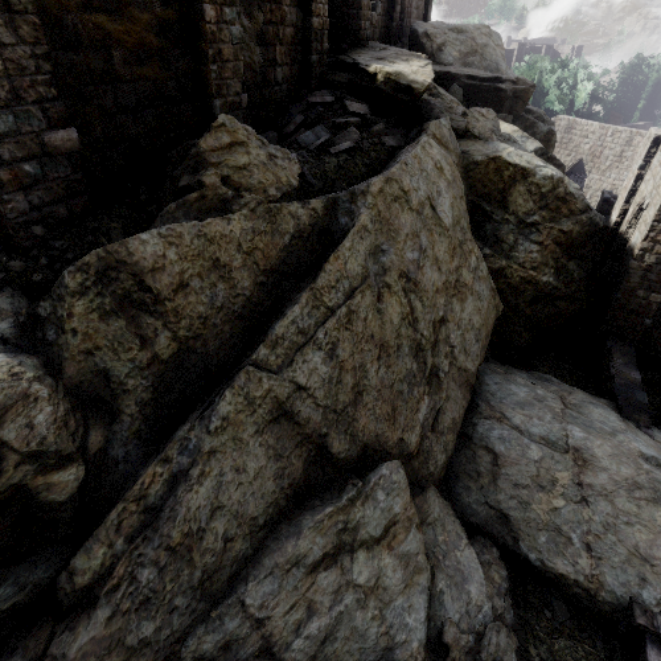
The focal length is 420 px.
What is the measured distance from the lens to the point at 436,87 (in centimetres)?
1628

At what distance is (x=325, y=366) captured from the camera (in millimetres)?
7021

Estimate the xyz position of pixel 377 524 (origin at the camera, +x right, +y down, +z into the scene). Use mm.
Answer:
(777, 3116, 7107)

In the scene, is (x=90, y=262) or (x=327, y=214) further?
(x=327, y=214)

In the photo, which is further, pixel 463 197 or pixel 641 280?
pixel 641 280

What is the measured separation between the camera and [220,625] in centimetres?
556

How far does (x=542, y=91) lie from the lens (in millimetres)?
38576

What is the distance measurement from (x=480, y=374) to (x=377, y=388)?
5291 millimetres

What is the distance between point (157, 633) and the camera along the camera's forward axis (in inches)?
197

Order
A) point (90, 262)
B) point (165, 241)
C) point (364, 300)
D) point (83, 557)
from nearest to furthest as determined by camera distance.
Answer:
point (83, 557) < point (90, 262) < point (165, 241) < point (364, 300)

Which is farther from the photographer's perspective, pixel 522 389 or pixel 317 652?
pixel 522 389

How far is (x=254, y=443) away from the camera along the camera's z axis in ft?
19.7

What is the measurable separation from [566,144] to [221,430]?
38977 mm

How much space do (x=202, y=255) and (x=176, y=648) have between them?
4853 mm

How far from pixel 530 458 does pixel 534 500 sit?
94 cm

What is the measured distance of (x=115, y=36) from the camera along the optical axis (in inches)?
257

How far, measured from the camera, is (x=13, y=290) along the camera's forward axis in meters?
5.77

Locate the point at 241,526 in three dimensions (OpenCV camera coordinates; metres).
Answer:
(-1.17, 2.57, 5.87)

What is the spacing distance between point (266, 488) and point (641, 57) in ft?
208

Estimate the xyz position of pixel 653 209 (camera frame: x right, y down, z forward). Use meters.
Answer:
(10.07, -3.78, 12.48)

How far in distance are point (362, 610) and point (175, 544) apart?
3097 mm

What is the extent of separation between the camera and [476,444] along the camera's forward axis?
10660mm

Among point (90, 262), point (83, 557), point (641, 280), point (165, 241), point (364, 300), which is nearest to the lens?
point (83, 557)
